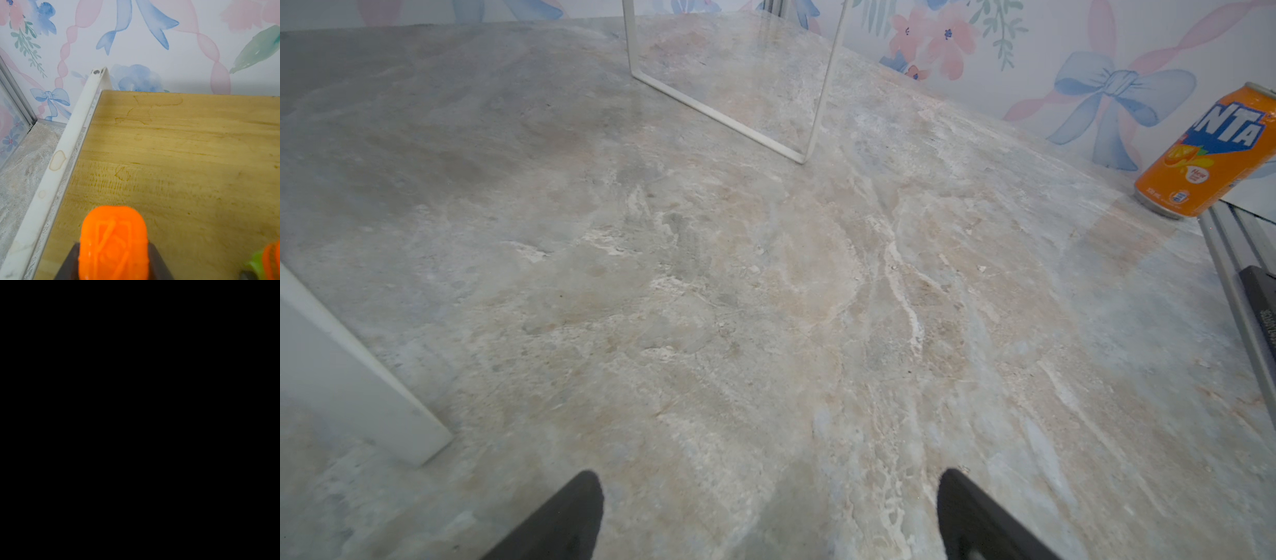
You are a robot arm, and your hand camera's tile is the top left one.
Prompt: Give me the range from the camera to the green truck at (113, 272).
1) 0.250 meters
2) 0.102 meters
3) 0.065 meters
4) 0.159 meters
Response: 3

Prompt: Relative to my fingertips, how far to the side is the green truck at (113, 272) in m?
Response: right: 0.001 meters

